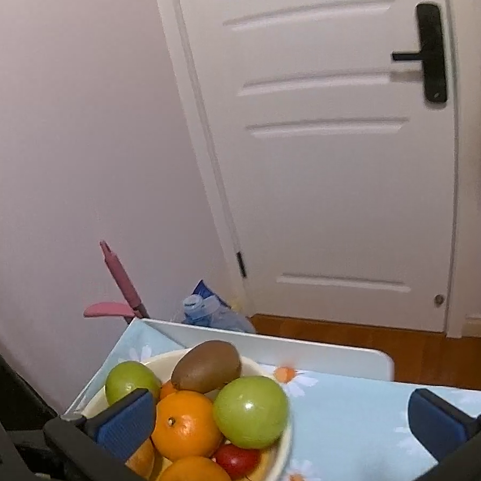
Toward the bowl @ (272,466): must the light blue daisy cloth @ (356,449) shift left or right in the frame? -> left
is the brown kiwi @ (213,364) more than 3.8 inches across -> no
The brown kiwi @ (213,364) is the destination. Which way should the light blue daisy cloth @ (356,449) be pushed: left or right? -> left
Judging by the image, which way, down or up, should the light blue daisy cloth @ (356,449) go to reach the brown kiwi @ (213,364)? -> up
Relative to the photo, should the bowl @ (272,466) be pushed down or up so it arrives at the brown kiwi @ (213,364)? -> up
